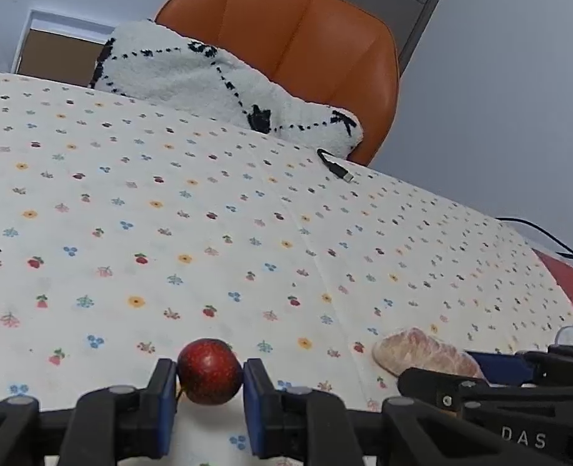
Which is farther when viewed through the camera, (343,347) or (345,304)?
(345,304)

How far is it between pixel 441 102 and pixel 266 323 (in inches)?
59.25

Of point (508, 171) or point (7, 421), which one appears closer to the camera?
point (7, 421)

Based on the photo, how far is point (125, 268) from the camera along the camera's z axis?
22.7 cm

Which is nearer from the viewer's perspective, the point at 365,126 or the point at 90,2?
the point at 365,126

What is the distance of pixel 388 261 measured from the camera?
0.360 m

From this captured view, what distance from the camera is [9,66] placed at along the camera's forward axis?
1280mm

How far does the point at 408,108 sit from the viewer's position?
1711 millimetres

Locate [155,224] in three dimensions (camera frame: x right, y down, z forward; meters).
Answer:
(-0.077, -0.005, 0.267)

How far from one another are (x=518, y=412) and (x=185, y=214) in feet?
0.727

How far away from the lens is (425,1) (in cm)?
161.8

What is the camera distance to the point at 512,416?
159 millimetres

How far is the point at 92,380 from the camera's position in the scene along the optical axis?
167 mm

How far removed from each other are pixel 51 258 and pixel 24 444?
6.00 inches

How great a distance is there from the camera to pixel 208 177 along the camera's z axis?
34.1 centimetres

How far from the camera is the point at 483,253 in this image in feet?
1.568

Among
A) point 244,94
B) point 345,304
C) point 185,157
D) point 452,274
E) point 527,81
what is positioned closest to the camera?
point 345,304

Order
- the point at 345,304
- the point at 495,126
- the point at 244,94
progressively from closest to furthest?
1. the point at 345,304
2. the point at 244,94
3. the point at 495,126

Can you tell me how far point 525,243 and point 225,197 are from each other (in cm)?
48.0

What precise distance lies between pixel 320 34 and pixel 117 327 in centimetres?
81.1

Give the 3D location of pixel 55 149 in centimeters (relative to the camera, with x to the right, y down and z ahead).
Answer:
(-15.4, -5.9, 28.4)

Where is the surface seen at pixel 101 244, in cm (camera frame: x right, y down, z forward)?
(-9.7, 0.5, 23.2)
